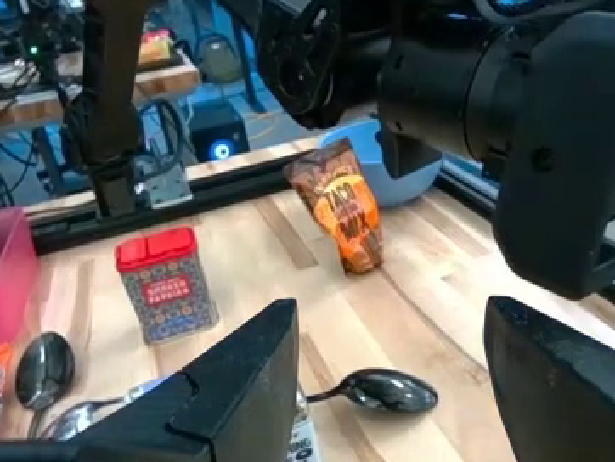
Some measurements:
Sideways distance, fingertips to the small red spice tin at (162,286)?
Options: 16.6 centimeters to the right | 16.6 centimeters to the left
16.6 centimeters to the left
Teleop check — nudging the hand 20 centimeters forward, would it still be short of the orange snack packet?
Options: Yes | No
Yes
Work out how far left or right the orange snack packet is from the claw. Report lengths in centimetres.
1.9 centimeters to the left
